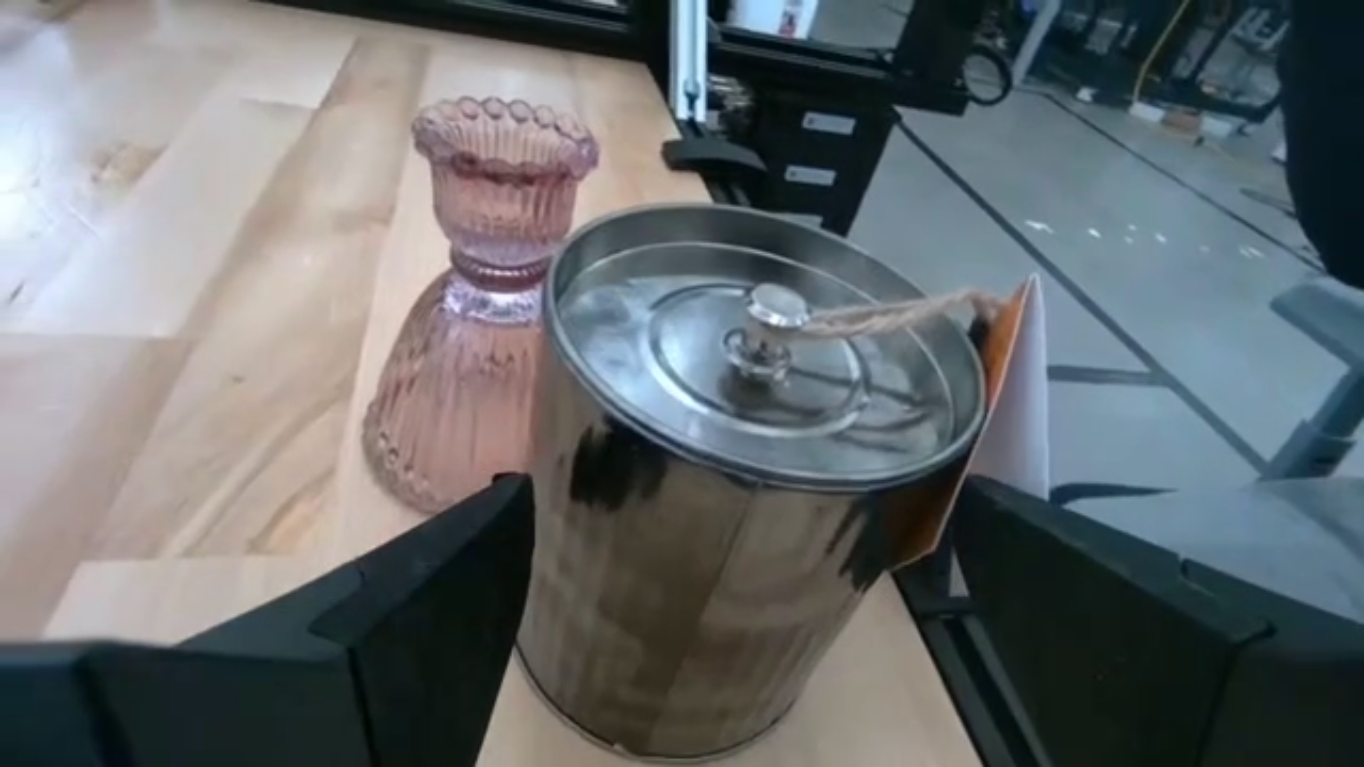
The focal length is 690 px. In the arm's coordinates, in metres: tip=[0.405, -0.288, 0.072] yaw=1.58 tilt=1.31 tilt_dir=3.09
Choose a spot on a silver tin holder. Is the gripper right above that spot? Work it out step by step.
Silver tin holder: pixel (747, 469)
Spot straight below the gripper: (751, 511)
Offset right in the image ≈ -0.005 m
Offset up in the image ≈ -0.006 m (as if seen from straight overhead; perspective puts the point's pixel above the landing spot)
Image right, in the arm's axes = (cos(yaw), sin(yaw)) = (cos(1.58), sin(1.58)) = (-0.009, 1.000)
Image up, in the arm's axes = (-sin(yaw), cos(yaw)) = (-1.000, -0.009)
Move = offset right × image right + offset up × image up = -0.005 × (-0.009, 1.000) + (-0.006) × (-1.000, -0.009) = (0.006, -0.005) m
New position = tip + move = (0.405, -0.288) + (0.006, -0.005) = (0.411, -0.293) m
Length of the move = √(0.006² + (-0.005)²) = 0.008 m
Lined up (within 0.02 m)? 0.008 < 0.02, so yes
